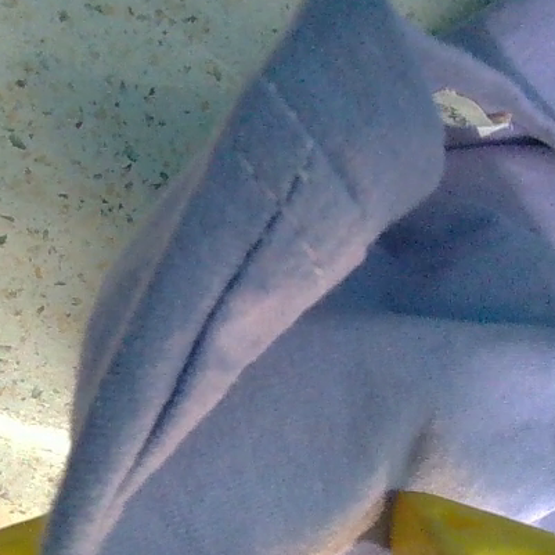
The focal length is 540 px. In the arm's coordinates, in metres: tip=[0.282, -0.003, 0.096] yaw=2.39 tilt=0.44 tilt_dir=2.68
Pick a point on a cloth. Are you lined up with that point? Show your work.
Cloth: at (233, 433)
Going straight down, the gripper lands at: (273, 519)
Gap right in the picture ≈ -0.006 m
Gap up in the picture ≈ 0.019 m
Picture right, in the arm's axes = (cos(yaw), sin(yaw)) = (cos(2.39), sin(2.39)) = (-0.731, 0.683)
Picture up, in the arm's axes = (-sin(yaw), cos(yaw)) = (-0.683, -0.731)
Move = gap right × picture right + gap up × picture up = -0.006 × (-0.731, 0.683) + 0.019 × (-0.683, -0.731) = (-0.009, -0.018) m
New position = tip + move = (0.282, -0.003) + (-0.009, -0.018) = (0.273, -0.021) m
Length of the move = √((-0.009)² + (-0.018)²) = 0.02012 m
Lined up (within 0.02 m)? 0.02012 ≥ 0.02, so no
